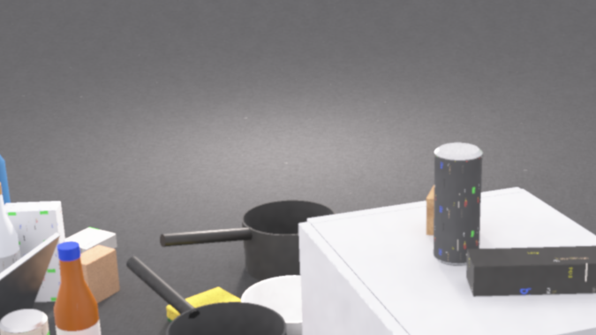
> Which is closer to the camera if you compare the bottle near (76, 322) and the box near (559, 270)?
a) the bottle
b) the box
b) the box
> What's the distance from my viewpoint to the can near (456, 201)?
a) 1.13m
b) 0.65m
a) 1.13m
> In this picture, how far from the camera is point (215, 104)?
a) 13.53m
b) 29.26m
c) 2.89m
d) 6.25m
c) 2.89m
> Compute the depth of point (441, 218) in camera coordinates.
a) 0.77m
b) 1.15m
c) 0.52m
b) 1.15m
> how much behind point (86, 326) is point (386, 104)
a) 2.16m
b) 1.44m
b) 1.44m
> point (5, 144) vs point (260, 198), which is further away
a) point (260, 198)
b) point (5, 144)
b) point (5, 144)
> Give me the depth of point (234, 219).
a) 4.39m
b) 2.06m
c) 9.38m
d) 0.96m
b) 2.06m
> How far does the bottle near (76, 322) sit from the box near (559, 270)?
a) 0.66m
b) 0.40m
a) 0.66m
